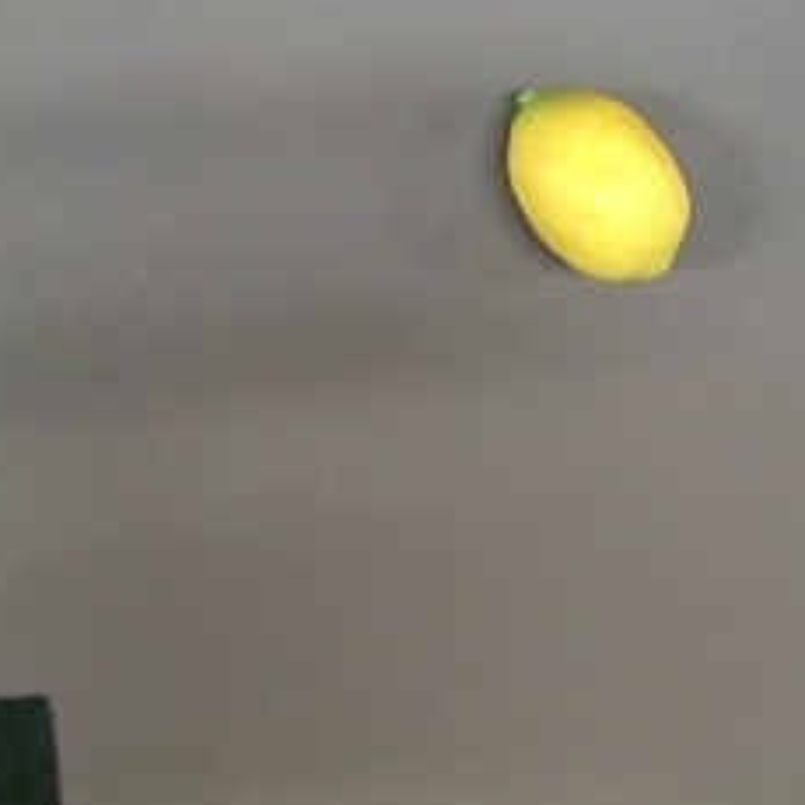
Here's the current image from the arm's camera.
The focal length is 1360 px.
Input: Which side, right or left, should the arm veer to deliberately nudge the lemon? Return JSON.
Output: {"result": "right"}
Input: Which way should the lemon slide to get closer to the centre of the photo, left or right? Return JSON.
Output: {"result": "left"}
